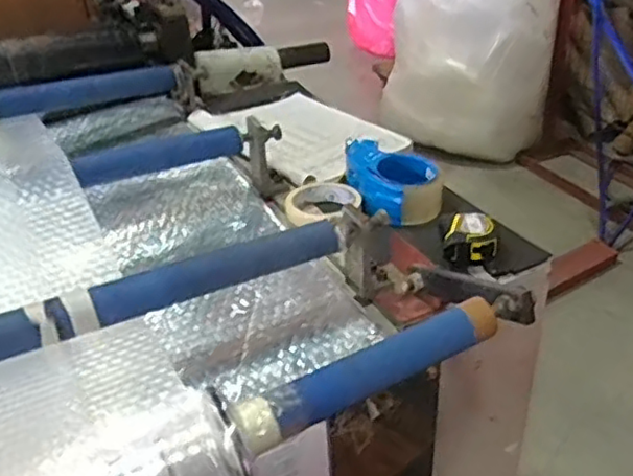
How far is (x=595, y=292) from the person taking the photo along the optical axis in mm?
1958

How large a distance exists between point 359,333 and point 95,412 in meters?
0.24

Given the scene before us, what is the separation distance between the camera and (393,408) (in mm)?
704

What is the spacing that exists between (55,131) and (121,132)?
10.9 centimetres

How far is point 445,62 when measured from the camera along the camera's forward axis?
8.158 ft

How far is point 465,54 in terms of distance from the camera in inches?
97.16

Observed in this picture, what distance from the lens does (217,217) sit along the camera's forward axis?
859mm

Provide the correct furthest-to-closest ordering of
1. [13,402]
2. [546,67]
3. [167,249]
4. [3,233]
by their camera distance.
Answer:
[546,67] → [167,249] → [3,233] → [13,402]

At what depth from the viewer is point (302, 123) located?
1098 mm

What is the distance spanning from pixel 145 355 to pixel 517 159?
2.25 meters

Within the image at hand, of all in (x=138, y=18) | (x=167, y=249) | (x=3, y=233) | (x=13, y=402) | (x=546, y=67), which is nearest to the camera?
(x=13, y=402)

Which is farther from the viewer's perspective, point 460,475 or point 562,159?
point 562,159

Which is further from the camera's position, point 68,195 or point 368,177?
point 368,177

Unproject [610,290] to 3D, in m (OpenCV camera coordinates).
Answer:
(0.905, 0.159, 1.938)

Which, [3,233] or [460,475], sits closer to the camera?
[3,233]

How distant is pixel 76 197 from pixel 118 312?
8.40 inches

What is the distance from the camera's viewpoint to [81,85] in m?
1.05

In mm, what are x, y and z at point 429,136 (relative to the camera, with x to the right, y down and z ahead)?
(484, -426, 2813)

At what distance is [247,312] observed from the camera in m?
0.70

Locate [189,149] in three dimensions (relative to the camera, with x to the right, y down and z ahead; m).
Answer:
(-0.149, -0.106, 0.859)

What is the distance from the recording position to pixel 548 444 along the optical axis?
1439 mm

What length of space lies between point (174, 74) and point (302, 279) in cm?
49.8

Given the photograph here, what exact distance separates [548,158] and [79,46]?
1977mm
